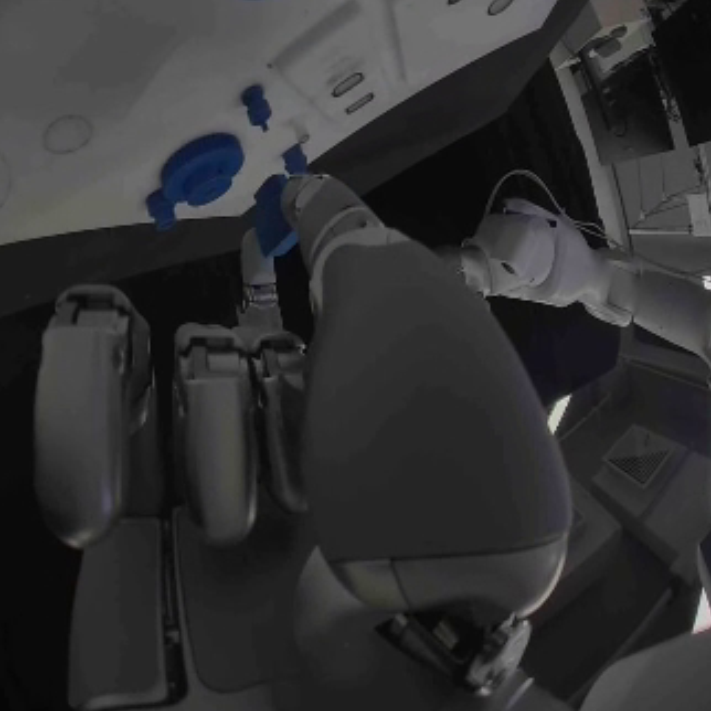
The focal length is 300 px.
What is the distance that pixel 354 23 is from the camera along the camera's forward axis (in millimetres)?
110

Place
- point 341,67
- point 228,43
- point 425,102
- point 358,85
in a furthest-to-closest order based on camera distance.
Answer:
1. point 425,102
2. point 358,85
3. point 341,67
4. point 228,43

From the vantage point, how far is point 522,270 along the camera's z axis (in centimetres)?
33.1

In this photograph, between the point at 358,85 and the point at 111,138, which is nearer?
the point at 111,138

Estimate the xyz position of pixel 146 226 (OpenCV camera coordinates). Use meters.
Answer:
(-0.186, -0.088, 0.210)

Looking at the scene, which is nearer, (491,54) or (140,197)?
(140,197)

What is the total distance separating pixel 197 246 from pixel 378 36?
31.9cm

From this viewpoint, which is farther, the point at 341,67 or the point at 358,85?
the point at 358,85

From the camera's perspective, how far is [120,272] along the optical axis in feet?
0.857

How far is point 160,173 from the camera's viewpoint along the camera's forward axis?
6.03 inches

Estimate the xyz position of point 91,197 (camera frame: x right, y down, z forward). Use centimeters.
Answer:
(-16.2, -7.2, 12.3)

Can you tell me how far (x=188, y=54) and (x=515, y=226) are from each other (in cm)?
37.6

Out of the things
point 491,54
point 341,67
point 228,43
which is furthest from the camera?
point 491,54

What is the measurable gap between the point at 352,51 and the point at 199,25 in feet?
0.305

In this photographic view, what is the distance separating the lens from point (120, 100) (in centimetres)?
8.1

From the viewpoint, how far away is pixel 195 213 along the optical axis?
0.816 ft

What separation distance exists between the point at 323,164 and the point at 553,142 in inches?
52.00

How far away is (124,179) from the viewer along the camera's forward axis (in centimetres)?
13.2

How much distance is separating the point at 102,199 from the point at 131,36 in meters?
0.114

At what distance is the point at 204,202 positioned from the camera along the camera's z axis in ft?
0.615

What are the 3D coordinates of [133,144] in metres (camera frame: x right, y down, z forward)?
(-0.119, -0.087, 0.112)

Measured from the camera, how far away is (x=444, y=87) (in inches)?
10.46

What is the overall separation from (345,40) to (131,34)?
0.357 ft
